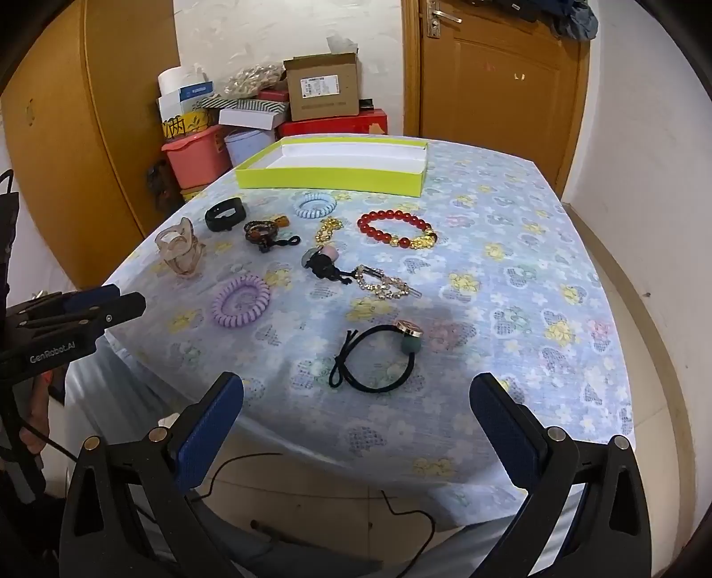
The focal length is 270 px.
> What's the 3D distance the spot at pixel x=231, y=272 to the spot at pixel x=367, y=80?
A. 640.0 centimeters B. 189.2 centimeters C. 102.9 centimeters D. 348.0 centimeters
C. 102.9 centimeters
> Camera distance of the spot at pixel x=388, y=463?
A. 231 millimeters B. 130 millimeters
B. 130 millimeters
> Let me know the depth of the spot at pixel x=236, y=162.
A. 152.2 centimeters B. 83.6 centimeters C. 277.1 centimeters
B. 83.6 centimeters
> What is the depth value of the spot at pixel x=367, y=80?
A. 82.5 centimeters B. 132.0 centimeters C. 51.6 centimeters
A. 82.5 centimeters
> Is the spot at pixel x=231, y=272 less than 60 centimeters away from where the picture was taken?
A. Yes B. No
A. Yes
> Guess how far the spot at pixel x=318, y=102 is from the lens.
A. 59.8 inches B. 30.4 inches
B. 30.4 inches
